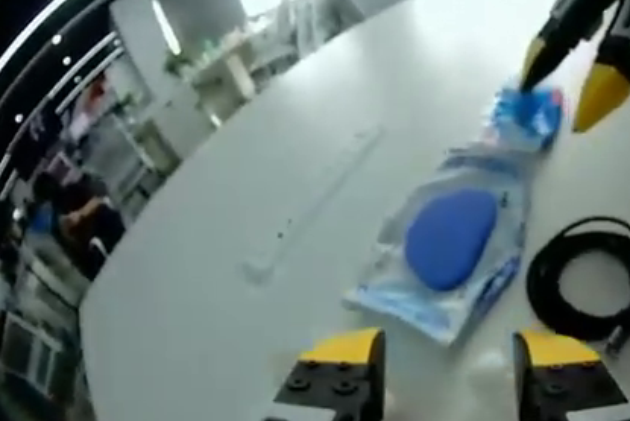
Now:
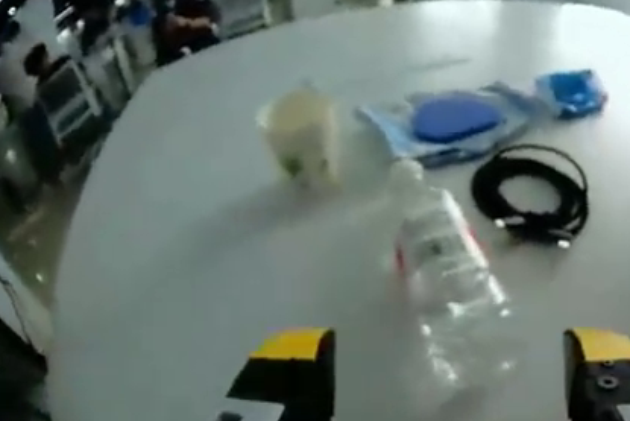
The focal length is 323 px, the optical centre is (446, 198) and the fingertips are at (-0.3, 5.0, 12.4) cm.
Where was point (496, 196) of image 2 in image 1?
[566, 306]
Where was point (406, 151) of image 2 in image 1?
[444, 326]
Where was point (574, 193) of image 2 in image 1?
out of view
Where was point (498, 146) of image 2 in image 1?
[524, 243]
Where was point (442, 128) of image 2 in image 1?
[453, 259]
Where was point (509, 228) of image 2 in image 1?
[612, 347]
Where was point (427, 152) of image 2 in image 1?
[468, 310]
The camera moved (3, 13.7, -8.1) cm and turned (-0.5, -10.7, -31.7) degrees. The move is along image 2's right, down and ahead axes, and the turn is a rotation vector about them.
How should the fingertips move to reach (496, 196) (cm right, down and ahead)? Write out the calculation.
In image 1: (566, 306)
Lens distortion: too large to triangulate
Depth: about 28.9 cm
Right of the camera = (x - centre x) * depth / focal length = (496 - 446) * 28.9 / 323 = 4.5 cm
Down from the camera = (y - centre y) * depth / focal length = (196 - 198) * 28.9 / 323 = -0.2 cm
Offset = (right, down, depth) - fingertips = (4.5, -0.2, 28.9) - (-0.3, 5.0, 12.4) = (4.8, -5.2, 16.5) cm
Would the fingertips close on that exact spot? no
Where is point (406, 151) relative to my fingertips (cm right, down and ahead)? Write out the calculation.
In image 1: (444, 326)
Lens distortion: small
Without the rotation = (444, 326) rotated by (0.5, 10.7, 31.7) degrees = (435, 319)
Shift in y = 319 - 151 = 168 px
Pixels from centre = 319 - 198 = 121 px
Depth = (focal length * move down - pixels from centre * move ahead) / shift = (323 * 13.7 - 121 * (-8.1)) / 168 = (4425.1 - (-980.1)) / 168 = 5405.2 / 168 = 32.2 cm
Right of the camera = (x - centre x) * depth / focal length = (406 - 446) * 32.2 / 323 = -4.0 cm
Down from the camera = (y - centre y) * depth / focal length = (151 - 198) * 32.2 / 323 = -4.7 cm
Offset = (right, down, depth) - fingertips = (-4.0, -4.7, 32.2) - (-0.3, 5.0, 12.4) = (-3.7, -9.7, 19.8) cm
Would the fingertips close on that exact spot? no
